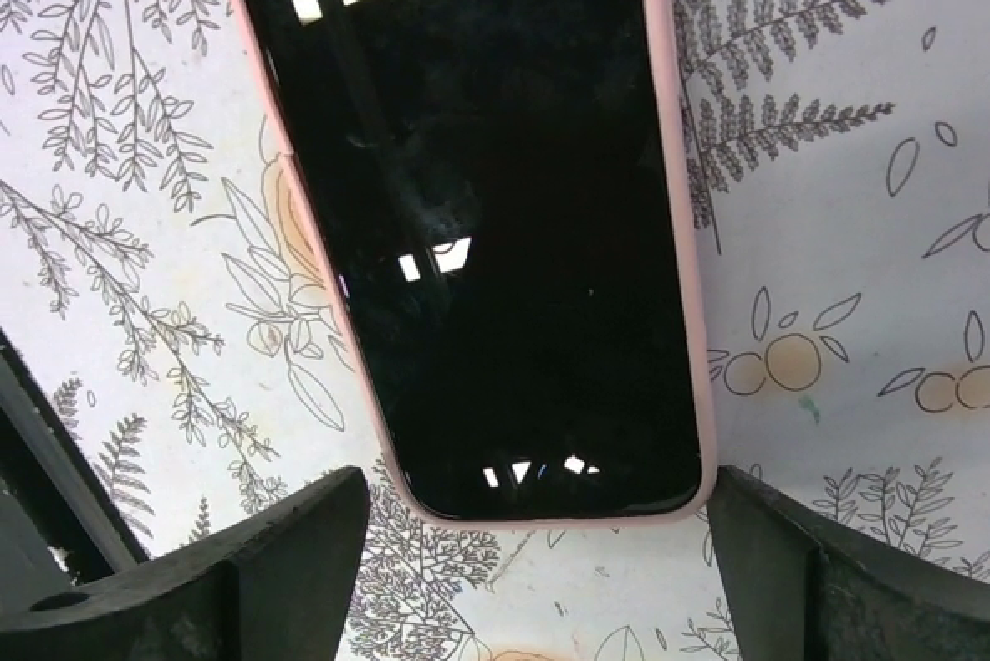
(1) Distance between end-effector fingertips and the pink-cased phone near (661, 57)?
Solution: About 89 millimetres.
